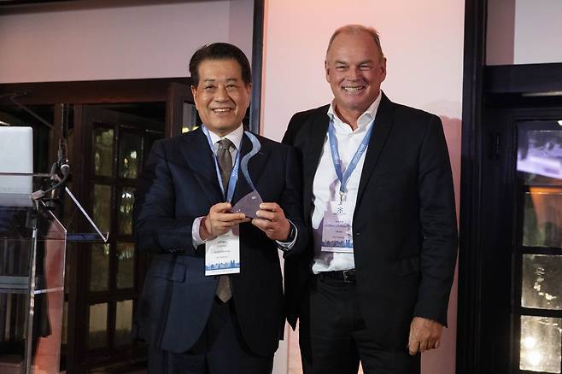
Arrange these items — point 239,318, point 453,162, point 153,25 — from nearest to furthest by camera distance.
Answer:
1. point 239,318
2. point 453,162
3. point 153,25

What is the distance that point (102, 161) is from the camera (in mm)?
5332

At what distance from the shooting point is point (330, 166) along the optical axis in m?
2.41

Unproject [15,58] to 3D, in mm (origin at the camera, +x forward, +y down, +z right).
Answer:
(5086, -899, -1855)

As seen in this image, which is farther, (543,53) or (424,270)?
(543,53)

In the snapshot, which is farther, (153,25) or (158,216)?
(153,25)

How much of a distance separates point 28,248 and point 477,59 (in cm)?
223

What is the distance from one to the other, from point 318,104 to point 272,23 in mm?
516

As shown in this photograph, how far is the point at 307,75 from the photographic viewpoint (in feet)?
12.3

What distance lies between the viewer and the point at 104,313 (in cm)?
539

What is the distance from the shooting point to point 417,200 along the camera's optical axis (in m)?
2.36

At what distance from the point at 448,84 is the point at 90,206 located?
2.79 metres

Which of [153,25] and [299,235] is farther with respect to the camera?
[153,25]

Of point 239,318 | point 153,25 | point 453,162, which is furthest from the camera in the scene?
point 153,25

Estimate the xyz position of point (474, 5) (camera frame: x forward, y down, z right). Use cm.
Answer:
(343, -86, 91)

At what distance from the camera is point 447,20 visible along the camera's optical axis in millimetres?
3510

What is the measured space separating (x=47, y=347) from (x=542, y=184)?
261 cm

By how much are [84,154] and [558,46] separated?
10.3 ft

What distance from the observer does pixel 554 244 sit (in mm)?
3717

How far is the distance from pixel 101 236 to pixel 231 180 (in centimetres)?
50

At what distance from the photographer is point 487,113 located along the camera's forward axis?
3.82 meters

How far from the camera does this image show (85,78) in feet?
16.1

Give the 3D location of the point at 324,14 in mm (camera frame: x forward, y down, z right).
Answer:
(3721, -885, 221)
